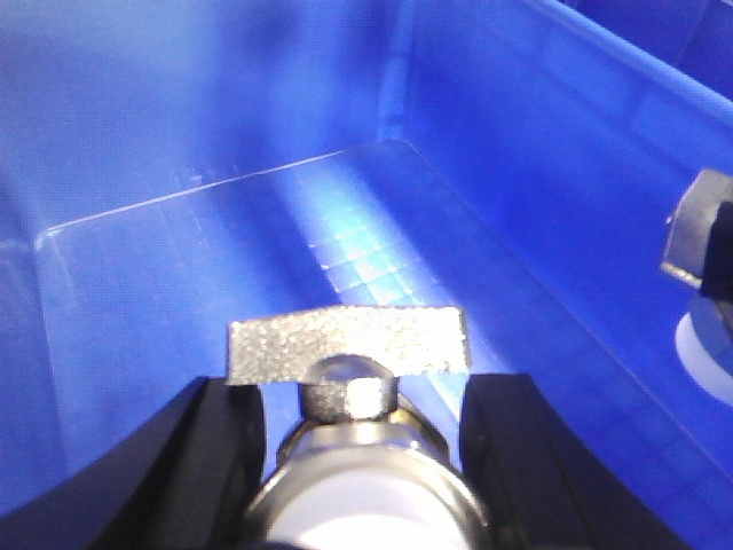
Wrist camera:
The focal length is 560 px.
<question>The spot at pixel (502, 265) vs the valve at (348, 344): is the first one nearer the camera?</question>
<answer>no</answer>
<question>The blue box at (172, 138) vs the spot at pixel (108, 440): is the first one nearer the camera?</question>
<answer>no</answer>
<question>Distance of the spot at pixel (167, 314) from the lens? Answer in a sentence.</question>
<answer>The z-distance from the camera to the spot at pixel (167, 314) is 34.2 cm.</answer>
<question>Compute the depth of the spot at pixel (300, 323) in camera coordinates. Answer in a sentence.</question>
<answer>From the lens, the spot at pixel (300, 323) is about 10.4 cm away.</answer>
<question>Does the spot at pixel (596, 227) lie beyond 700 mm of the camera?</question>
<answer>no</answer>
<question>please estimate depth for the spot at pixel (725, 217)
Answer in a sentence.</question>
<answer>The range from the camera to the spot at pixel (725, 217) is 16.7 cm.</answer>
